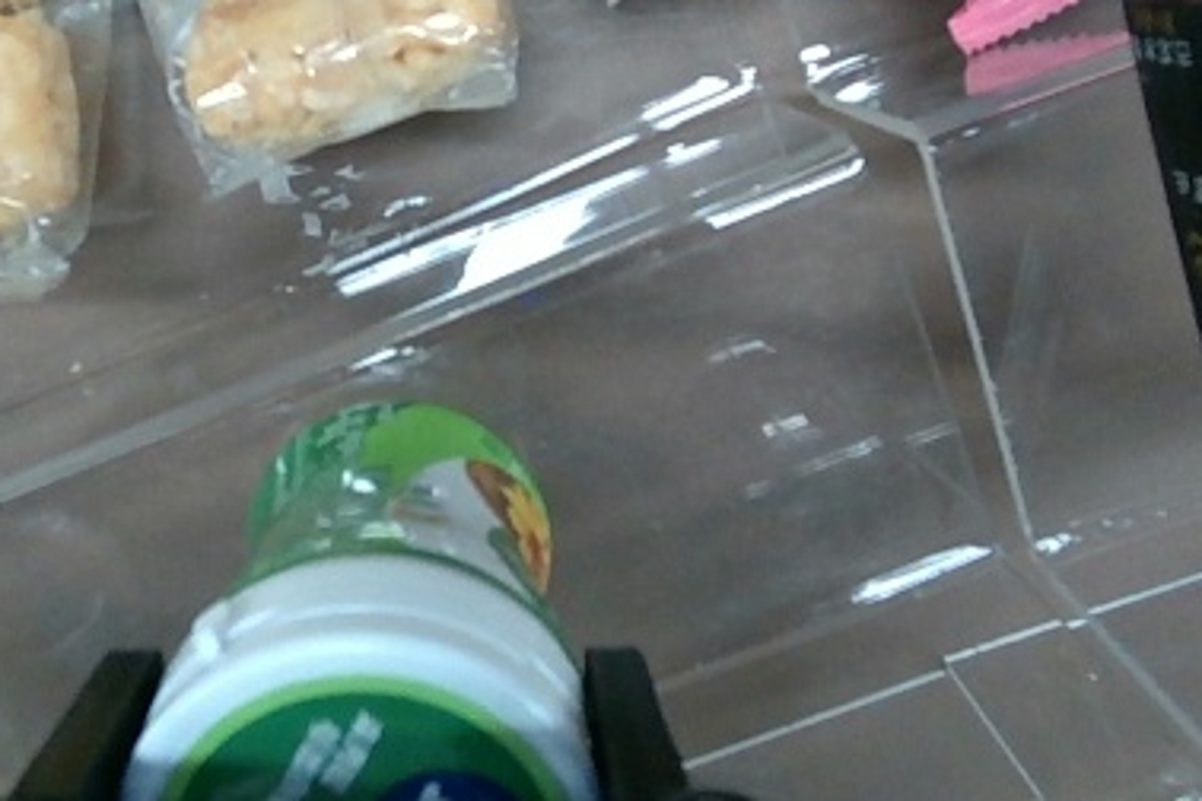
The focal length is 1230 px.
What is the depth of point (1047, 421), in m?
0.293
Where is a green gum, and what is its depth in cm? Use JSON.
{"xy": [357, 780], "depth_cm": 12.4}
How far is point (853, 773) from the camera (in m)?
0.312
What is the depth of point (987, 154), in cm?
28.0
